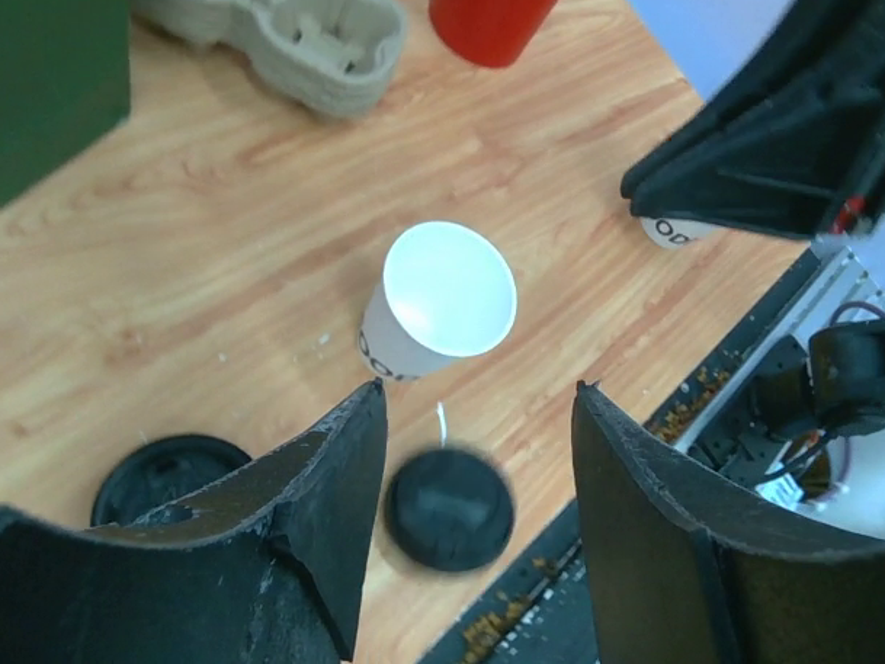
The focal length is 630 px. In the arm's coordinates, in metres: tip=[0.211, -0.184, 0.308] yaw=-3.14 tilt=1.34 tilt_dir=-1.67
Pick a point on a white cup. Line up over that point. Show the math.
White cup: at (441, 308)
Where the gripper would land: (284, 525)
Error right in the picture ≈ 0.059 m
Error up in the picture ≈ 0.118 m
Picture right, in the arm's axes = (cos(yaw), sin(yaw)) = (cos(-3.14), sin(-3.14)) = (-1.000, -0.002)
Picture up, in the arm's axes = (-sin(yaw), cos(yaw)) = (0.002, -1.000)
Move = error right × picture right + error up × picture up = 0.059 × (-1.000, -0.002) + 0.118 × (0.002, -1.000) = (-0.059, -0.118) m
Goal = tip + move = (0.211, -0.184) + (-0.059, -0.118) = (0.152, -0.302) m
Distance to move = √((-0.059)² + (-0.118)²) = 0.132 m
Lined up before the move (within 0.02 m)? 0.132 ≥ 0.02, so no
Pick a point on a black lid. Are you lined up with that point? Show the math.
Black lid: at (172, 467)
Where the gripper would land: (284, 525)
Error right in the picture ≈ -0.071 m
Error up in the picture ≈ 0.027 m
Picture right, in the arm's axes = (cos(yaw), sin(yaw)) = (cos(-3.14), sin(-3.14)) = (-1.000, -0.002)
Picture up, in the arm's axes = (-sin(yaw), cos(yaw)) = (0.002, -1.000)
Move = error right × picture right + error up × picture up = -0.071 × (-1.000, -0.002) + 0.027 × (0.002, -1.000) = (0.071, -0.027) m
Goal = tip + move = (0.211, -0.184) + (0.071, -0.027) = (0.282, -0.211) m
Distance to move = √(0.071² + (-0.027)²) = 0.076 m
Lined up (within 0.02 m)? 0.076 ≥ 0.02, so no
